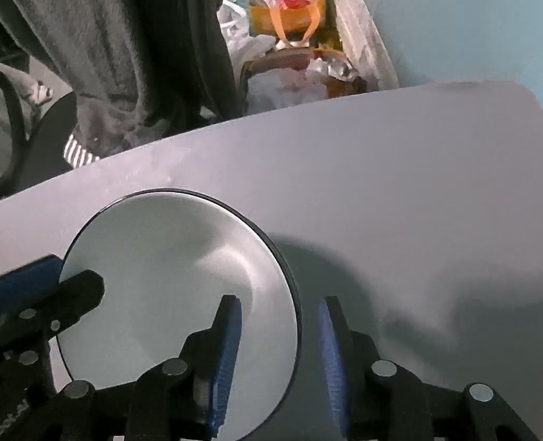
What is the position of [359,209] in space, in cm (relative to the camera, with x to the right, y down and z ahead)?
(5.5, -0.7, 20.0)

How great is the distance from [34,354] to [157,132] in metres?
0.380

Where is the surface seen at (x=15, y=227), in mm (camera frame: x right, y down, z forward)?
(-230, 4, 230)

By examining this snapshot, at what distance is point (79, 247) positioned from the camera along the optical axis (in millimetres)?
130

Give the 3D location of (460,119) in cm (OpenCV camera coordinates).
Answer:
(13.2, -7.2, 19.6)

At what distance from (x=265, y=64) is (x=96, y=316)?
0.604 m

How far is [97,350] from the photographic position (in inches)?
5.36

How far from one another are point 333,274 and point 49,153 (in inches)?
20.74

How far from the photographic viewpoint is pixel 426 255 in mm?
193

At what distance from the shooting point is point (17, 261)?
22.6cm

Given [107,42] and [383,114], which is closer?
[383,114]

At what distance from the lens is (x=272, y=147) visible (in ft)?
0.682

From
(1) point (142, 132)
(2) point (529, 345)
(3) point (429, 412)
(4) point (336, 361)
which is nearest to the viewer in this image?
(3) point (429, 412)

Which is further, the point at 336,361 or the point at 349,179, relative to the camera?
the point at 349,179

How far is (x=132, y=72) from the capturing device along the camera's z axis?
0.330 m

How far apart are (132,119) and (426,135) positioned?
37.8 cm

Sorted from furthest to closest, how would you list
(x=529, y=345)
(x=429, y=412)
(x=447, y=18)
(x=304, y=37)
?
(x=304, y=37) → (x=447, y=18) → (x=529, y=345) → (x=429, y=412)

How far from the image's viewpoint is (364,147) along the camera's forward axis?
0.662 ft

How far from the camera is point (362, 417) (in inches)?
2.55

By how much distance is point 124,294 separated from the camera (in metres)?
0.150

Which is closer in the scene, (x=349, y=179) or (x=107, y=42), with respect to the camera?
(x=349, y=179)

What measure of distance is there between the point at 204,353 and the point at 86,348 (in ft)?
0.283

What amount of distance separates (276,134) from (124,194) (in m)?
0.114
